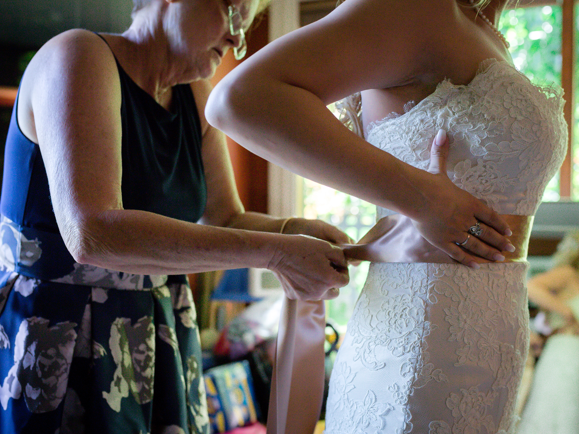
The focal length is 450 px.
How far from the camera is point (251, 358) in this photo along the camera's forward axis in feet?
10.1

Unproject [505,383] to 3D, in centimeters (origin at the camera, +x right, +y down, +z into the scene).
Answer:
(36, 28, 77)

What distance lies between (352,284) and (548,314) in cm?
156

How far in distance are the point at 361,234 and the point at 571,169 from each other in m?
1.74

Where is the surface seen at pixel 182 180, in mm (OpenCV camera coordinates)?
(-239, -81, 1010)

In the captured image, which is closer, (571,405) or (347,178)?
(347,178)

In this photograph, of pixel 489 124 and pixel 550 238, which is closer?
pixel 489 124

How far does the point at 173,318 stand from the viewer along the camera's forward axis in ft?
3.31

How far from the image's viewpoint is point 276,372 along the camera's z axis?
964 millimetres

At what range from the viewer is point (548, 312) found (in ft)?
9.26

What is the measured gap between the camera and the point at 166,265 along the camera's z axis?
2.38 feet

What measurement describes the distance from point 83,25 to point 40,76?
1.43 metres

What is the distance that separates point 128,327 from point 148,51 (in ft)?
1.95

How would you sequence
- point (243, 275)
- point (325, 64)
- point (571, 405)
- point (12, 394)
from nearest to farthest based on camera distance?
point (325, 64) < point (12, 394) < point (571, 405) < point (243, 275)

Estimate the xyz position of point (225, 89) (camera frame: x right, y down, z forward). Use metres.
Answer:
(-0.09, -0.19, 0.66)

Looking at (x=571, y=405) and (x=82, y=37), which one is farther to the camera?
(x=571, y=405)

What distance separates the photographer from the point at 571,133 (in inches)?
144

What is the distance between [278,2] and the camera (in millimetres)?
3884

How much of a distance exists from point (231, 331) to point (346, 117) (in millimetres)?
2449

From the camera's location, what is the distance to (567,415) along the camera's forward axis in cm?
274

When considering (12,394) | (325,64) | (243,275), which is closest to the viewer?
(325,64)

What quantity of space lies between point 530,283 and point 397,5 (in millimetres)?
2712

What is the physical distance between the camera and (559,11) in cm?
369
